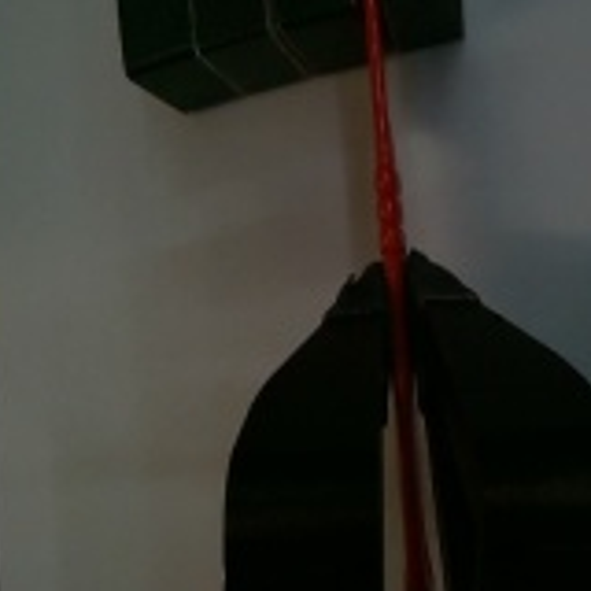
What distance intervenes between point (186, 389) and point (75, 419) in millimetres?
41

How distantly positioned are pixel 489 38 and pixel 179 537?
153 millimetres

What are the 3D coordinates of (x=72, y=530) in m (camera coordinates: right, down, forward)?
(-0.074, 0.058, 0.209)

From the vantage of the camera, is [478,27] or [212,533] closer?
[478,27]

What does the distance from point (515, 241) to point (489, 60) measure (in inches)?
1.64

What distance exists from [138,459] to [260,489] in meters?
0.136

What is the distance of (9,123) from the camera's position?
0.713 feet

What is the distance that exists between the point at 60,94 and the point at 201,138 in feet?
0.184

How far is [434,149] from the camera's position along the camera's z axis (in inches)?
6.69

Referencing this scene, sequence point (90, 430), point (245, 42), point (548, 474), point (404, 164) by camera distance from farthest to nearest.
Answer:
point (90, 430) → point (404, 164) → point (245, 42) → point (548, 474)

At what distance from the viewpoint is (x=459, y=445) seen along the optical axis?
8.1 cm

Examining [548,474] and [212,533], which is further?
[212,533]

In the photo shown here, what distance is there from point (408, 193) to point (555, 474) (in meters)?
0.110

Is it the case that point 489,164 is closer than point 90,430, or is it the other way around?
point 489,164

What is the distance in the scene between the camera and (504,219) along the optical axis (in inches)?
6.44

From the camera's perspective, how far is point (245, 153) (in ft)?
0.620

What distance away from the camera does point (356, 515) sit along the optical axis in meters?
0.073

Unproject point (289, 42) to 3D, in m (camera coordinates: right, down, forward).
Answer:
(-0.001, -0.051, 0.153)

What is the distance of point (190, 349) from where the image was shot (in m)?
0.195

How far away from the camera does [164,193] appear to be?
0.650 ft

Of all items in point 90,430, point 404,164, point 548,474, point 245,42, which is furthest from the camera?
point 90,430

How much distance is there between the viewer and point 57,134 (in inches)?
8.31

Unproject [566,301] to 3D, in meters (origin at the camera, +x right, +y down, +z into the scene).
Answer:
(0.078, 0.001, 0.158)
